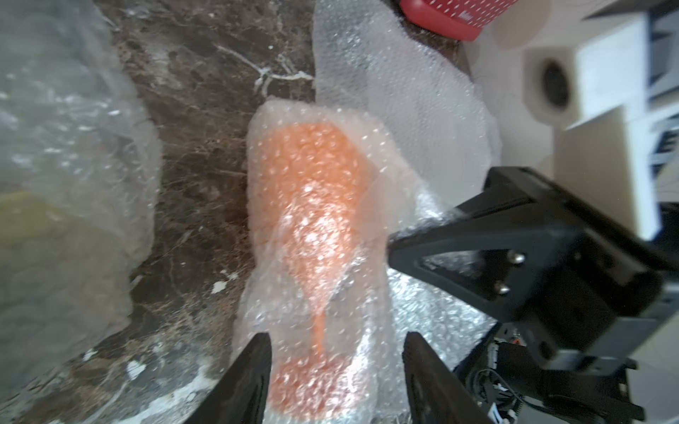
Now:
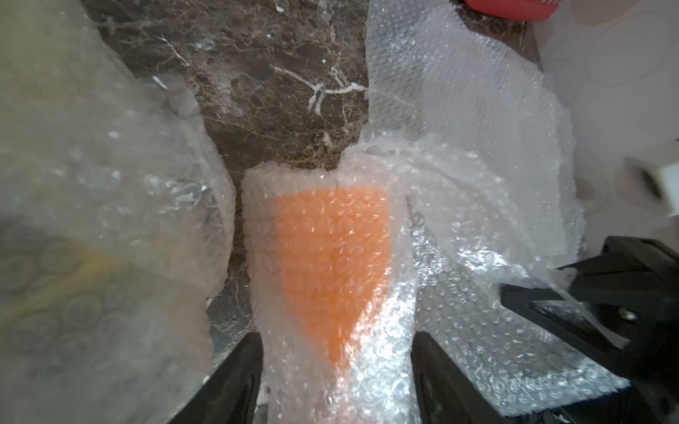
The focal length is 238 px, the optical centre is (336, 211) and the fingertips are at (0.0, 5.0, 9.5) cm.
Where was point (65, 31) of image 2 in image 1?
out of view
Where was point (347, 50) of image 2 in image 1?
[295, 41]
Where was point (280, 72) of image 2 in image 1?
[224, 51]
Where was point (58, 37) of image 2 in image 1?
out of view
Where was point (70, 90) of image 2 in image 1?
out of view
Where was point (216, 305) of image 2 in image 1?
[146, 283]
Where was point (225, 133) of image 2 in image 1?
[160, 104]
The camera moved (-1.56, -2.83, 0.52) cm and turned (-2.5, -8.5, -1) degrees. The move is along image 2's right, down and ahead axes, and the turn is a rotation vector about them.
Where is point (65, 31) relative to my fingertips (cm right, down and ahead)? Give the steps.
Same point in image 1: out of view, so can't triangulate
Depth ≈ 10.5 cm
Right of the camera ≈ -12.0 cm
Down from the camera ≈ -7.4 cm
Offset = (right, down, depth) − fingertips = (-12.0, -7.4, 10.5) − (0.0, 5.0, 9.5) = (-12.0, -12.4, 1.0) cm
Between the fingers? no
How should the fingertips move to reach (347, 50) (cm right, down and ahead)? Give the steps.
Same point in image 1: (295, 41)
Lens distortion: small
With the camera's turn undone = (295, 41) rotated by (2.5, 8.5, 1) degrees = (333, 27)
Shift in y = 27 − 50 = -23 px
Pixels from centre = 27 − 211 = -184 px
Depth = (focal length × move down − pixels from centre × move ahead) ÷ shift = (238 × (-2.83) − (-184) × 0.52) ÷ (-23) = (-673.54 − (-95.68)) ÷ (-23) = -577.86 ÷ (-23) = 25.1 cm
Right of the camera ≈ 1.2 cm
Down from the camera ≈ -15.9 cm
Offset = (right, down, depth) − fingertips = (1.2, -15.9, 25.1) − (0.0, 5.0, 9.5) = (1.2, -20.9, 15.6) cm
Between the fingers? no
